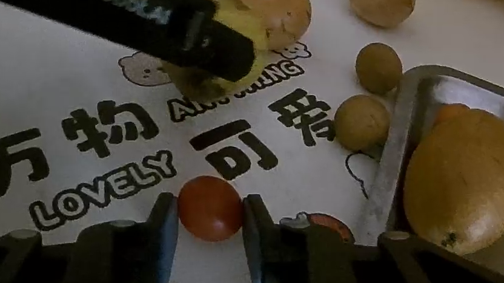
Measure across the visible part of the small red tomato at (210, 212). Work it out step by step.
Actual span ≈ 2.1 cm
Endpoints: (210, 176), (210, 242)
Span in pixels = 242 - 176 = 66 px
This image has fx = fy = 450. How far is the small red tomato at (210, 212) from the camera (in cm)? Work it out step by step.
Distance = focal length · actual span / span in pixels = 450 · 2.1 / 66 = 14.3 cm
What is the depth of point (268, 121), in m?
0.22
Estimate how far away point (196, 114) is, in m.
0.22
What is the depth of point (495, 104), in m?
0.24
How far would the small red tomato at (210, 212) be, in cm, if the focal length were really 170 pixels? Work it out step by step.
Distance = focal length · actual span / span in pixels = 170 · 2.1 / 66 = 5.4 cm
